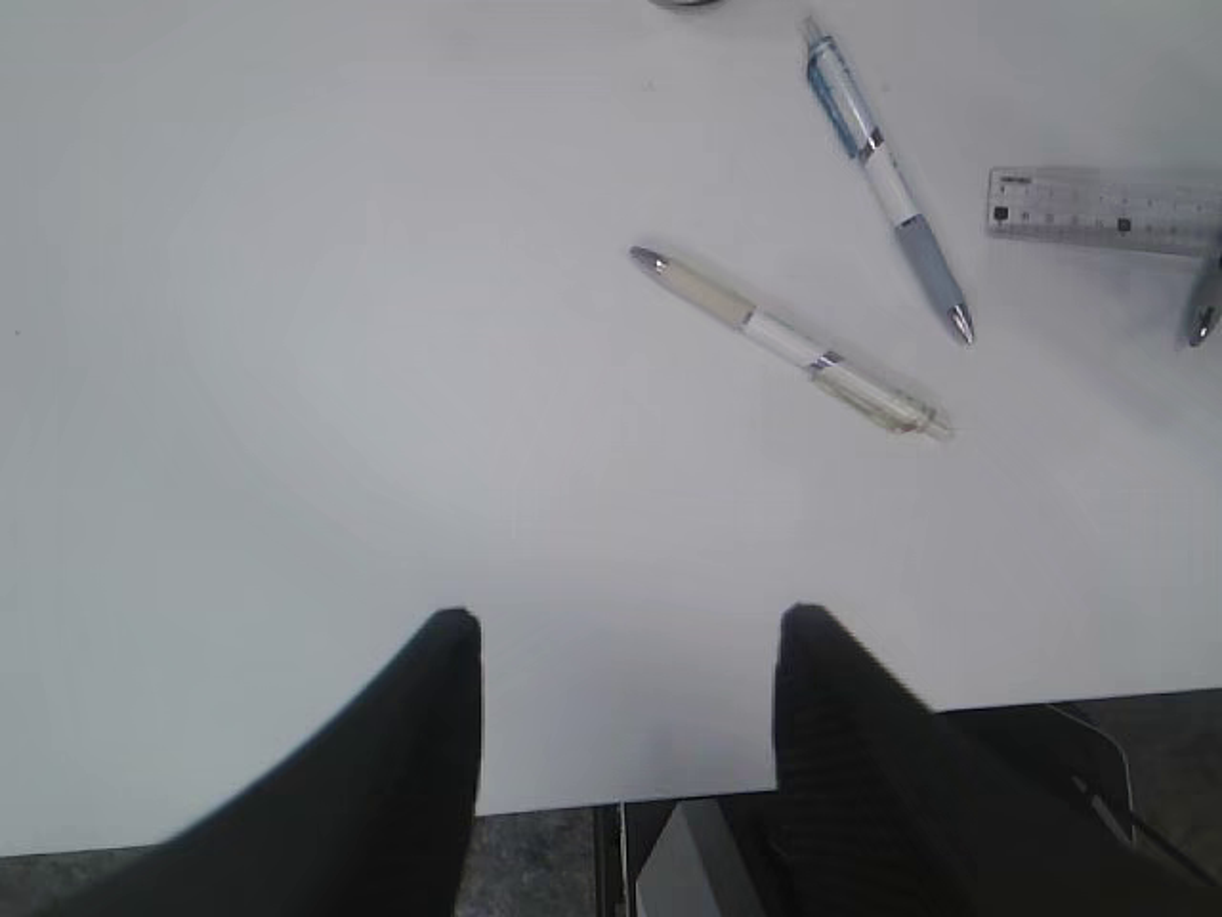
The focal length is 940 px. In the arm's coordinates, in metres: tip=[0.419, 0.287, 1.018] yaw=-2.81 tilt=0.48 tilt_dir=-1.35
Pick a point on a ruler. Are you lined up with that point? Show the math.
Ruler: pixel (1104, 209)
Spot straight below the gripper: (584, 575)
Gap right in the image: about 0.214 m
Gap up in the image: about 0.152 m
Image right, in the arm's axes = (cos(yaw), sin(yaw)) = (cos(-2.81), sin(-2.81)) = (-0.946, -0.326)
Image up, in the arm's axes = (-sin(yaw), cos(yaw)) = (0.326, -0.946)
Move = gap right * image right + gap up * image up = 0.214 * (-0.946, -0.326) + 0.152 * (0.326, -0.946) = (-0.153, -0.214) m
New position = tip + move = (0.419, 0.287) + (-0.153, -0.214) = (0.266, 0.073) m
Length of the move = sqrt((-0.153)^2 + (-0.214)^2) = 0.263 m
Lined up (within 0.02 m)? 0.263 >= 0.02, so no
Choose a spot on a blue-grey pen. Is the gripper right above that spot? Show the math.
Blue-grey pen: pixel (829, 77)
Spot straight below the gripper: (584, 575)
Gap right in the image: about 0.097 m
Gap up in the image: about 0.200 m
Image right, in the arm's axes = (cos(yaw), sin(yaw)) = (cos(-2.81), sin(-2.81)) = (-0.946, -0.326)
Image up, in the arm's axes = (-sin(yaw), cos(yaw)) = (0.326, -0.946)
Move = gap right * image right + gap up * image up = 0.097 * (-0.946, -0.326) + 0.200 * (0.326, -0.946) = (-0.027, -0.221) m
New position = tip + move = (0.419, 0.287) + (-0.027, -0.221) = (0.392, 0.066) m
Length of the move = sqrt((-0.027)^2 + (-0.221)^2) = 0.223 m
Lined up (within 0.02 m)? 0.223 >= 0.02, so no
